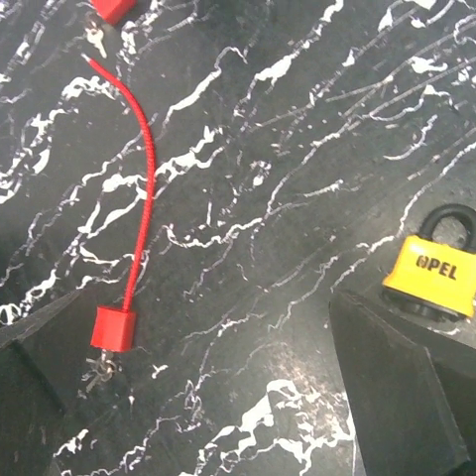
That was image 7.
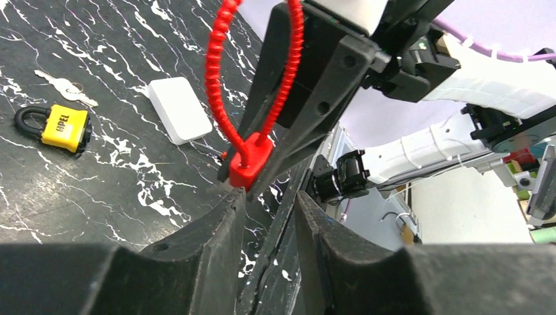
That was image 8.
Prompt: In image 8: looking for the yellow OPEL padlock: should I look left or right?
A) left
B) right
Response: A)

